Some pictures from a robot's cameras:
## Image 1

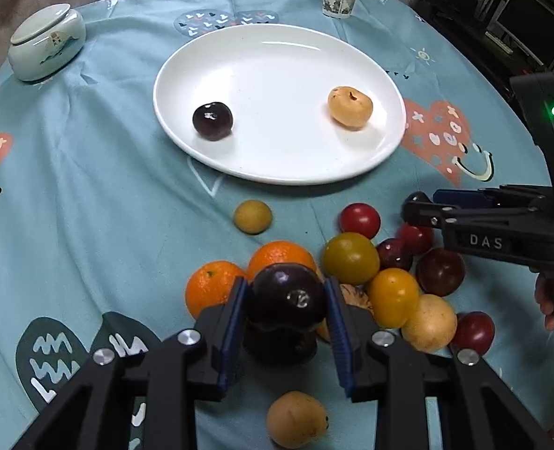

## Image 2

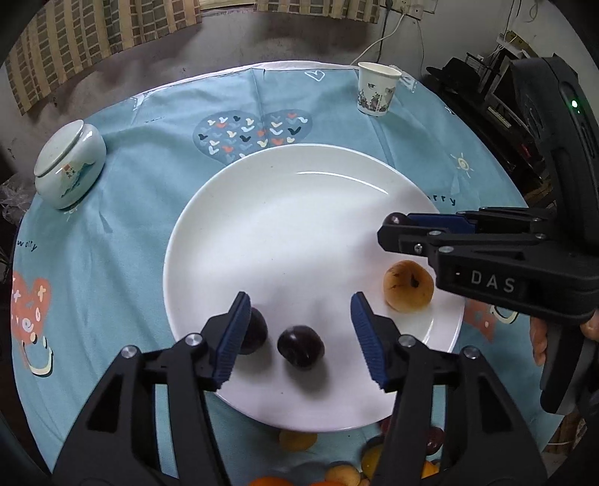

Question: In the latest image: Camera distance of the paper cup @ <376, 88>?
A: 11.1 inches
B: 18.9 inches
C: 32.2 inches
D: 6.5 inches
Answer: A

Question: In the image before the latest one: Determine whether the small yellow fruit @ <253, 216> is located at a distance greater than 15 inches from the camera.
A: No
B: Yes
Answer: A

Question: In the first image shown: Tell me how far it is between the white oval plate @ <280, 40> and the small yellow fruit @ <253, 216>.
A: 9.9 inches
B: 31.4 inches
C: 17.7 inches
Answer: A

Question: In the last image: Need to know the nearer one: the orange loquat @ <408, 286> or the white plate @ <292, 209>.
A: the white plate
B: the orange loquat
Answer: B

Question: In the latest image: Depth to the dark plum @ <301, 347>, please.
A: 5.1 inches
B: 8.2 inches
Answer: A

